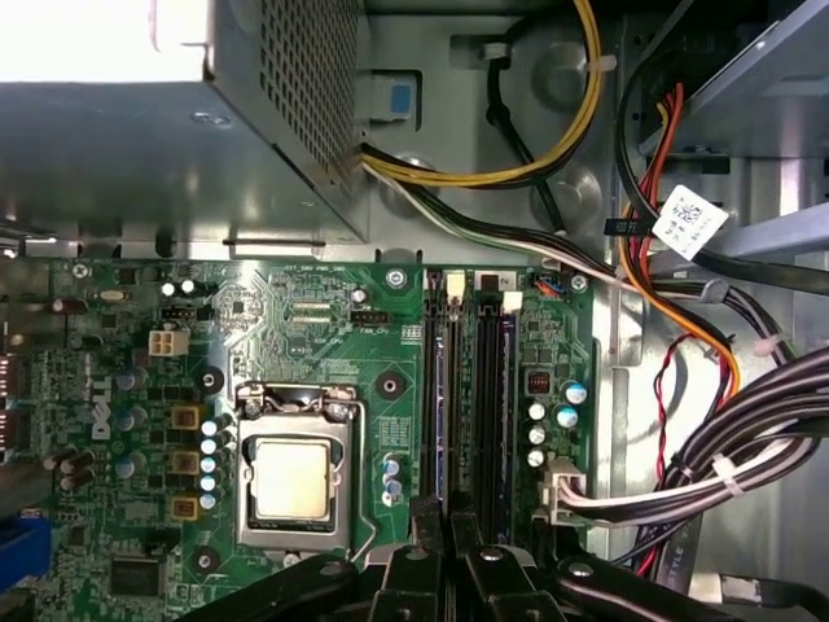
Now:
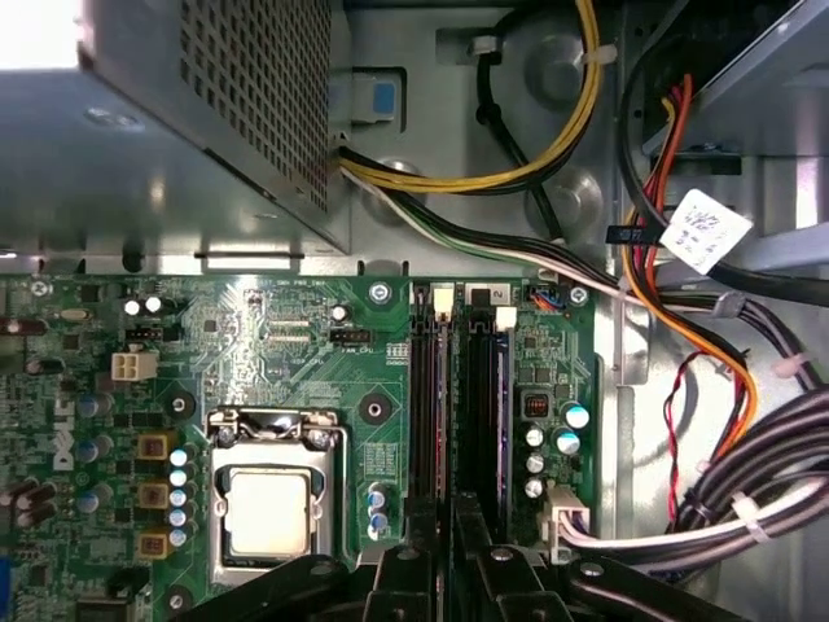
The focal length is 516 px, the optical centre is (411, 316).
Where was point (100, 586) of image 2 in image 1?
[134, 546]
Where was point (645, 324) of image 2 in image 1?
[639, 310]
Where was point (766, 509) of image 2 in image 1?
[741, 467]
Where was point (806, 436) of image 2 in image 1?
[778, 403]
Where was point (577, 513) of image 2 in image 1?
[574, 479]
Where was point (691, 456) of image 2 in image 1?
[679, 430]
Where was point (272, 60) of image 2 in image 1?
[316, 66]
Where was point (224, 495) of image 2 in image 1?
[250, 463]
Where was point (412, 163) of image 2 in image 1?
[426, 159]
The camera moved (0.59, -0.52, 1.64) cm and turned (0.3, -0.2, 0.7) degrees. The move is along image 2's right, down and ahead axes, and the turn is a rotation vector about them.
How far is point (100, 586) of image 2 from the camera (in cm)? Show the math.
Same point in image 1: (134, 546)
Lens distortion: small
Corrected for the turn = (134, 546) rotated by (-0.3, 0.2, -0.7) degrees = (139, 552)
Parallax in x = 139 - 100 = 39 px
Pixels from centre = 139 - 411 = -272 px
Depth = (focal length × move right - pixels from centre × move ahead) / parallax = (516 × 0.59 - (-272) × 1.64) / 39 = (304.44 - (-446.08)) / 39 = 750.52 / 39 = 19.2 cm
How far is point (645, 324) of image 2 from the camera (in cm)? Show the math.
Same point in image 1: (639, 310)
Lens distortion: small
Corrected for the turn = (639, 310) rotated by (-0.3, 0.2, -0.7) degrees = (641, 310)
Parallax in y = 310 - 324 = -14 px
Pixels from centre = 310 - 316 = -6 px
Depth = (focal length × move down - pixels from centre × move ahead) / parallax = (516 × (-0.52) - (-6) × 1.64) / (-14) = (-268.32 - (-9.84)) / (-14) = -258.48 / (-14) = 18.5 cm
